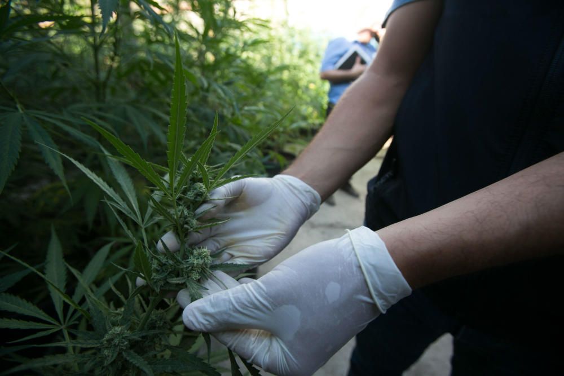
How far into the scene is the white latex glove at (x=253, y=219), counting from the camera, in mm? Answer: 439 mm, roughly.
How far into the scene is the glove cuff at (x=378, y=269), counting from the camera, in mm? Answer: 347 mm, roughly.
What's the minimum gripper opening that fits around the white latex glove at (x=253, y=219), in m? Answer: 0.093 m
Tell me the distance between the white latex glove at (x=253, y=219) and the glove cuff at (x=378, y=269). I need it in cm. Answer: About 15.2 cm, straight-line.
